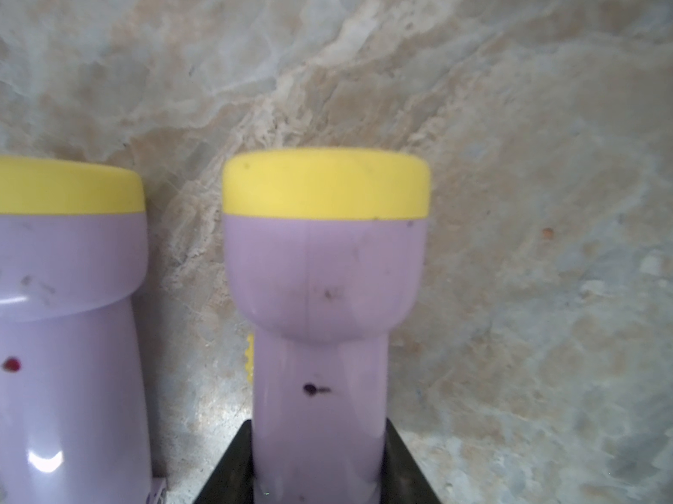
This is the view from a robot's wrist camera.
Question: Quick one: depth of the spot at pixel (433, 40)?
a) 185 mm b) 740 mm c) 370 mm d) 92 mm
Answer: d) 92 mm

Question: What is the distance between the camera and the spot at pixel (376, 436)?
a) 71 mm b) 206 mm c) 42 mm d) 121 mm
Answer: a) 71 mm

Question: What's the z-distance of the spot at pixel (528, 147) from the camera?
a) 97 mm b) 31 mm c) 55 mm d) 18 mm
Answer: a) 97 mm

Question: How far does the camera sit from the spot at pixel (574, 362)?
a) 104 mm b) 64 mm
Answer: a) 104 mm

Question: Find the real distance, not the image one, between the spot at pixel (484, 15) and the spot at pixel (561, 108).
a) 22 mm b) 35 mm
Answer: b) 35 mm

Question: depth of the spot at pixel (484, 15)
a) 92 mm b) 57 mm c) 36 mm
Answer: a) 92 mm

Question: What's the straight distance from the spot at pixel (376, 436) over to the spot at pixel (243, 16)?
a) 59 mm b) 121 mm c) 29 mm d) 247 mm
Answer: b) 121 mm

